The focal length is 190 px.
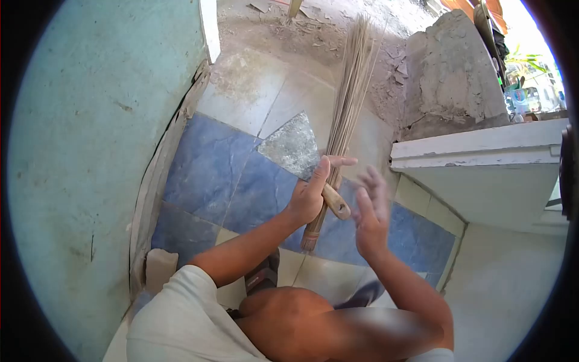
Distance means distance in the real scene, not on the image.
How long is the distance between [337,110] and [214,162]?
0.389 metres

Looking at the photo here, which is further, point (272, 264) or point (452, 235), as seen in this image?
point (452, 235)

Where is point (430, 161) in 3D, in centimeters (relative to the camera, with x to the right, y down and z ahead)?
(45.8, -3.8, 48.5)

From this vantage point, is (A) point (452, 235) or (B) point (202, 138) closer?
(B) point (202, 138)

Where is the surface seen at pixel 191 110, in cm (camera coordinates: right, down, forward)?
(-29.7, -18.4, 47.0)

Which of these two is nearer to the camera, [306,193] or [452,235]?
[306,193]

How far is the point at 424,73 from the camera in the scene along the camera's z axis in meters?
0.613

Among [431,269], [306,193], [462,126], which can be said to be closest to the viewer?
[306,193]

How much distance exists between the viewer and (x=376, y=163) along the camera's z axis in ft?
2.218

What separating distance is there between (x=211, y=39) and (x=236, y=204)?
510mm

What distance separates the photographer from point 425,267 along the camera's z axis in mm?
784

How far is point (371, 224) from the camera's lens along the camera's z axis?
0.862 ft

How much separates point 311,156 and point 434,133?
556 mm

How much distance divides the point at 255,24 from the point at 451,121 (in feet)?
2.701

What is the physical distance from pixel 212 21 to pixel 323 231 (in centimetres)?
74.3

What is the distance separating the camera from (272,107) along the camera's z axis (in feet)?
1.883

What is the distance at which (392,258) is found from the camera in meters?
0.258

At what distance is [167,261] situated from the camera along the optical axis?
406 millimetres

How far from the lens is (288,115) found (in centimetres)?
58.4

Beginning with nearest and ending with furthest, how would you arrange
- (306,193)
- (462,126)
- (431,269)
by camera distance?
(306,193) < (462,126) < (431,269)

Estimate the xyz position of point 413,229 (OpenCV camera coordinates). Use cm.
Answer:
(60.2, 28.0, 74.2)

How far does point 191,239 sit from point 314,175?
0.459 meters

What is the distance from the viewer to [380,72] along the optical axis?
2.230ft
